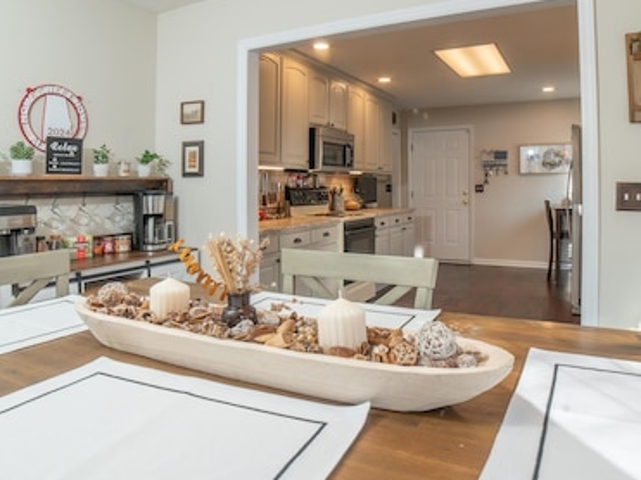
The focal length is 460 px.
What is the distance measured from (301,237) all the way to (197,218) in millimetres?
821

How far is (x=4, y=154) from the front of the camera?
106 inches

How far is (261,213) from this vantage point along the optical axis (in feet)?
14.1

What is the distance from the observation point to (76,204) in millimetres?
3035

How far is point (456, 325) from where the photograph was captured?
46.3 inches

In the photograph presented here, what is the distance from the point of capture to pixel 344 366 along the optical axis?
28.7 inches

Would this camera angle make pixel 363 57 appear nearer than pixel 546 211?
Yes

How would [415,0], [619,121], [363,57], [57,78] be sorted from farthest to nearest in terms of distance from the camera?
[363,57]
[57,78]
[415,0]
[619,121]

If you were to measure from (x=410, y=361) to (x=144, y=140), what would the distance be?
3.04 metres

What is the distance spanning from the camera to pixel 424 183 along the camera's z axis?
7038mm

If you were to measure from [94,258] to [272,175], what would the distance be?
1.97m

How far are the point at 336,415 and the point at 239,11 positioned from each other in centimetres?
286

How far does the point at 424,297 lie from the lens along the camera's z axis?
151cm

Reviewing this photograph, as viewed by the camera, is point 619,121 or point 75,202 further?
point 75,202

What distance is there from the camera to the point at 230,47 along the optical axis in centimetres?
301

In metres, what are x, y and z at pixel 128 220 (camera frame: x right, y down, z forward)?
(-1.28, -0.14, 3.32)

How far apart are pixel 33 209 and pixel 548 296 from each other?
4.46 m

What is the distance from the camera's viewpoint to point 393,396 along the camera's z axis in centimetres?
72

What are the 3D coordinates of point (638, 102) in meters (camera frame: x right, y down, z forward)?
(1.36, -0.59, 1.80)

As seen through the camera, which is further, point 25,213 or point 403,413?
point 25,213

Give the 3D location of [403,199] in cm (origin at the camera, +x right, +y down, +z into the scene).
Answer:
(134, -64, 710)

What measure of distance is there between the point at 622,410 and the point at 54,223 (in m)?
3.04

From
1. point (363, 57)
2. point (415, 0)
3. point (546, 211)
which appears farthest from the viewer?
point (546, 211)
